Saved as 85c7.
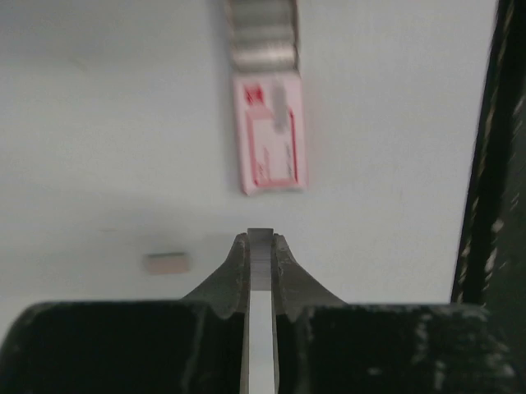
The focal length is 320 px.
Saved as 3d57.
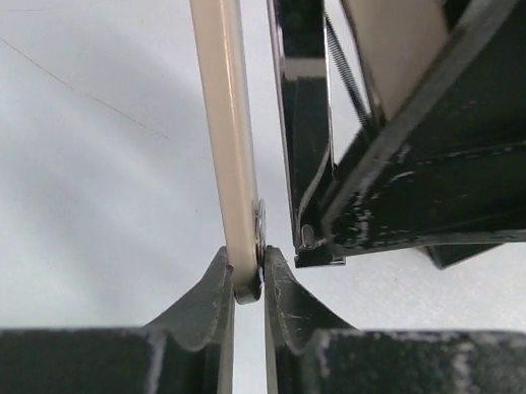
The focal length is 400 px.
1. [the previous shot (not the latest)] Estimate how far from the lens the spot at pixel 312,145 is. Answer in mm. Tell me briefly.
Depth: 198 millimeters.
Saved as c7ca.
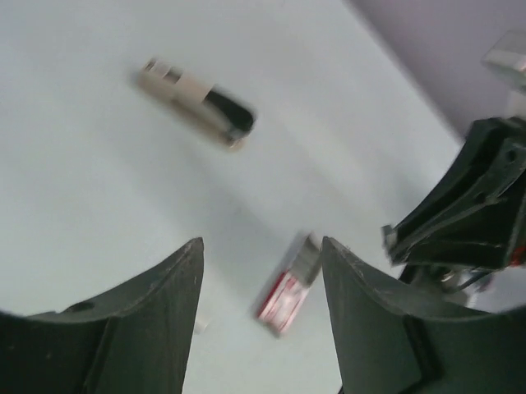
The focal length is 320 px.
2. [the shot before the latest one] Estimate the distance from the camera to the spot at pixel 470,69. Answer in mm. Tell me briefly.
Maybe 89 millimeters.
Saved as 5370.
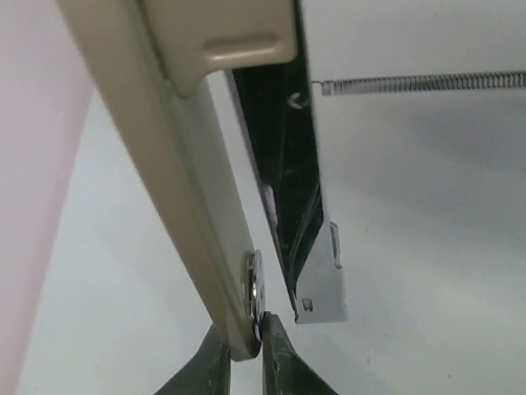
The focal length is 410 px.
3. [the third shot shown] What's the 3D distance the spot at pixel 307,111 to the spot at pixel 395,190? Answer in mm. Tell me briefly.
About 217 millimeters, straight-line.
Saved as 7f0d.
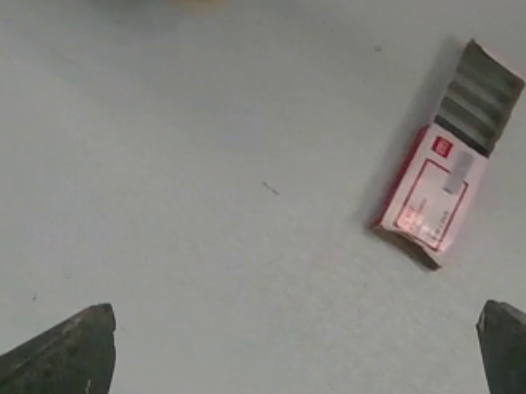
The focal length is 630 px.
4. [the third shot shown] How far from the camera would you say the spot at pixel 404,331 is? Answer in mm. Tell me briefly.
Somewhere near 65 millimeters.
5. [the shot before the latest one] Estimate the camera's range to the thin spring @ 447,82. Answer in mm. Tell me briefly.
Estimated at 183 millimeters.
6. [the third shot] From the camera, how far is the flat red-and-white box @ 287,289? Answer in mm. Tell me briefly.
About 396 millimeters from the camera.
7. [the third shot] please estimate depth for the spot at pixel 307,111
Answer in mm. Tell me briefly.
Close to 527 millimeters.
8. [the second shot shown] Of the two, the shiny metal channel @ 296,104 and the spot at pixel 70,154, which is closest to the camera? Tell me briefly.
the shiny metal channel @ 296,104
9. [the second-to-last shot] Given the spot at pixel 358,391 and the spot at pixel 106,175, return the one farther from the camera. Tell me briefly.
I'd go with the spot at pixel 106,175.
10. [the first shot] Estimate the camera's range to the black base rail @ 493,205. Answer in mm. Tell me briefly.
About 205 millimeters from the camera.
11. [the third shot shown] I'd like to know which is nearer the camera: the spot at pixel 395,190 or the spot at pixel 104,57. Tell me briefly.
The spot at pixel 104,57, it seems.
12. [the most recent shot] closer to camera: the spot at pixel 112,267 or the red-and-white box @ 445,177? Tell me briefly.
Going with the spot at pixel 112,267.
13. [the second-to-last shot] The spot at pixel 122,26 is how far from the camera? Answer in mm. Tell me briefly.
About 45 millimeters from the camera.
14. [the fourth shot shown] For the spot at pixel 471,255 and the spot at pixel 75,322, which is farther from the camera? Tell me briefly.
My answer is the spot at pixel 75,322.
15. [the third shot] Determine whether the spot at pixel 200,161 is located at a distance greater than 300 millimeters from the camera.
yep
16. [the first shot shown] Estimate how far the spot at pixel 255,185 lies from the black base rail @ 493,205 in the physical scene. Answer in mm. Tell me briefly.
Just about 154 millimeters.
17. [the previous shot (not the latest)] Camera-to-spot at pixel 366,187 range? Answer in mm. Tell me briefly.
Approximately 211 millimeters.
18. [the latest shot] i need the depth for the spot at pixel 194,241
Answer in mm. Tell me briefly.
That's 288 millimeters.
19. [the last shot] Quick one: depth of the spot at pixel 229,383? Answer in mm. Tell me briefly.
273 millimeters, roughly.
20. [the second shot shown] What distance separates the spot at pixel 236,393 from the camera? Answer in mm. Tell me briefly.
About 227 millimeters from the camera.
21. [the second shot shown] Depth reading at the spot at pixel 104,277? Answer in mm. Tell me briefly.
The camera is 232 millimeters from the spot at pixel 104,277.
